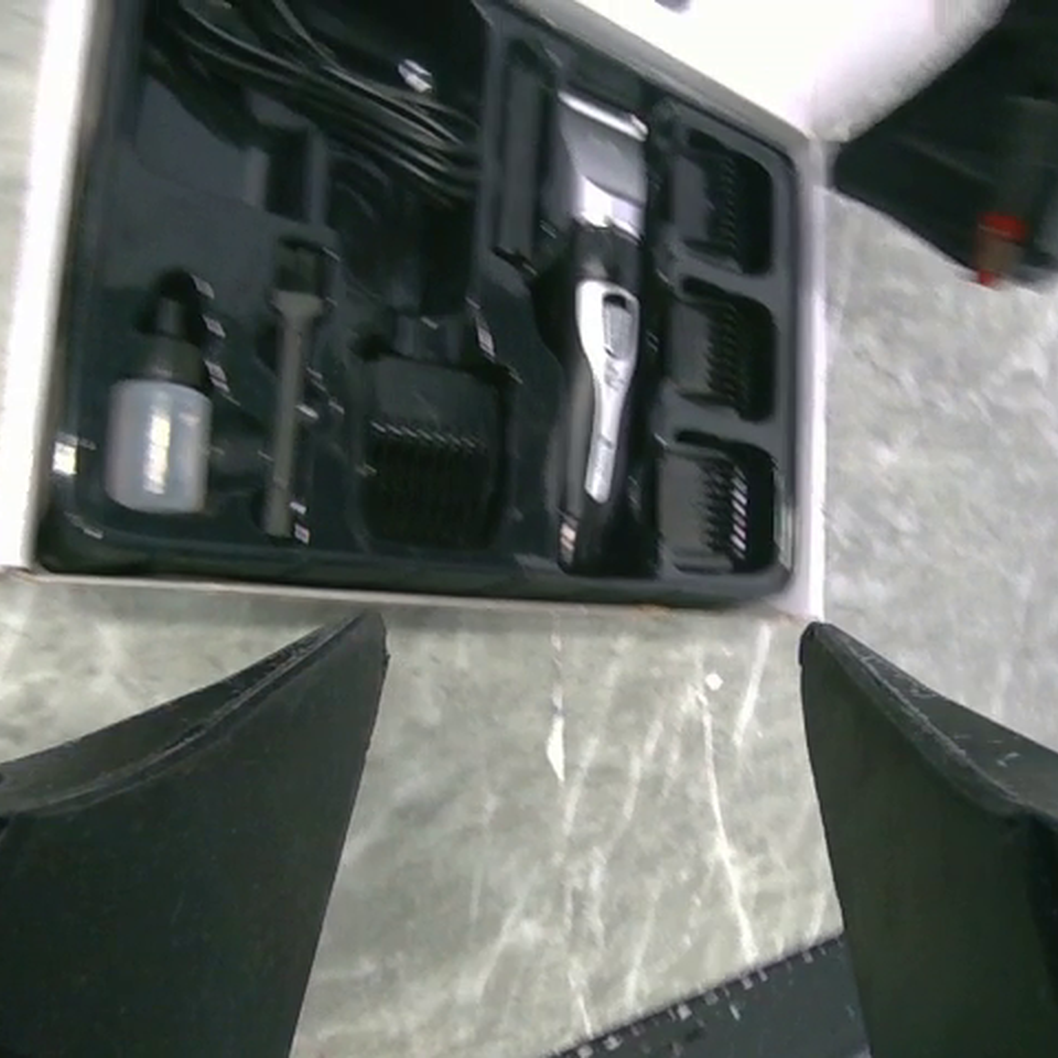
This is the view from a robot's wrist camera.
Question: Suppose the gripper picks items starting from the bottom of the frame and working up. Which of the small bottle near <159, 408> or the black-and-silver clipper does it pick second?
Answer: the black-and-silver clipper

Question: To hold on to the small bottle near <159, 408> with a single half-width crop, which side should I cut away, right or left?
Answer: right

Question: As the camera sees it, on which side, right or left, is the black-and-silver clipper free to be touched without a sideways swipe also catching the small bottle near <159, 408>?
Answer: right

